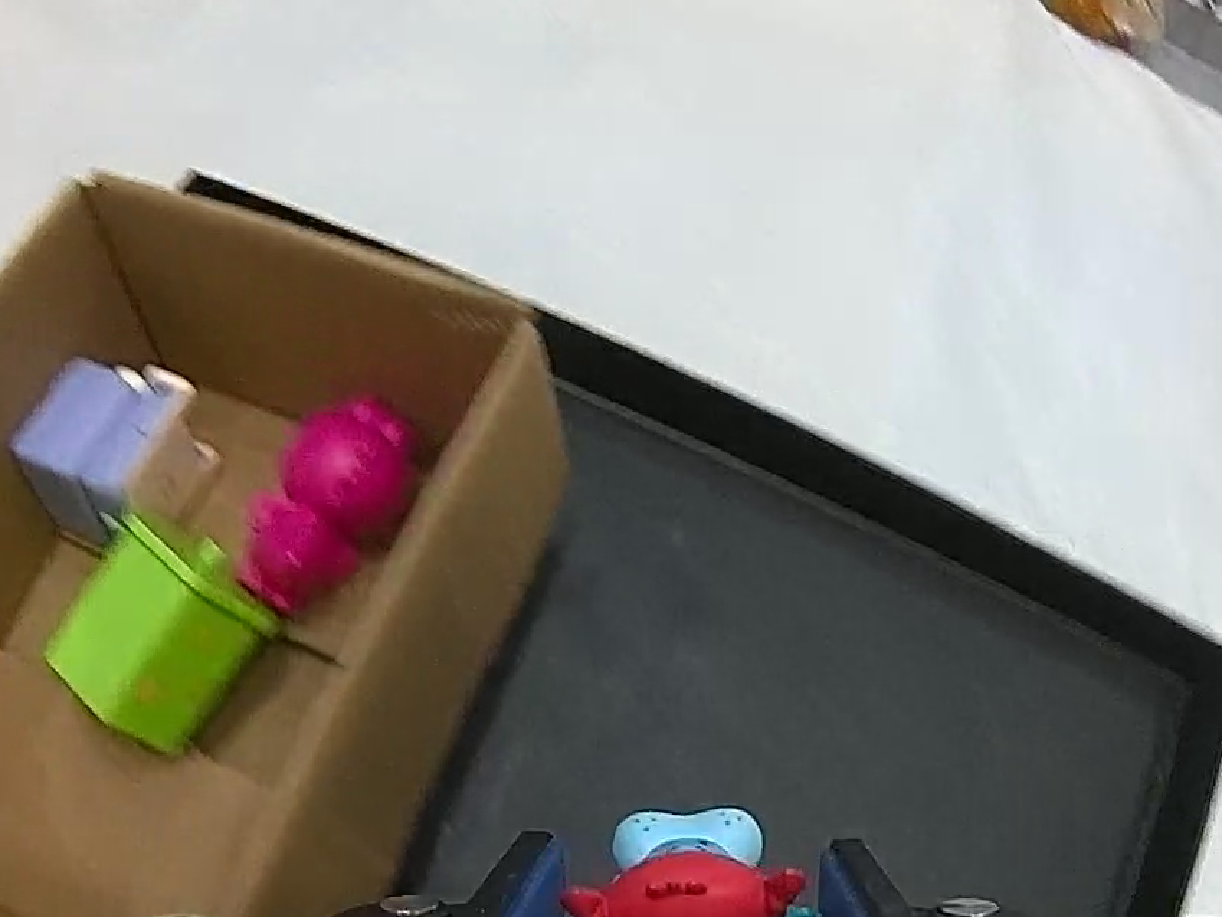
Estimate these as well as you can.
Q: If the pink toy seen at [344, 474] stays put, which way does the black tray seen at [752, 616] go to reach it, right or left?
A: Left
Q: Should the green cube seen at [153, 642] go down or up in the frame in order to reach the pink toy?
A: Up
Q: To get to the black tray seen at [752, 616] in this view, which way must the green cube seen at [153, 642] slide, left or right?
A: Right
Q: in the photo, does the black tray seen at [752, 616] have to go down or up to get to the pink toy?
A: Up
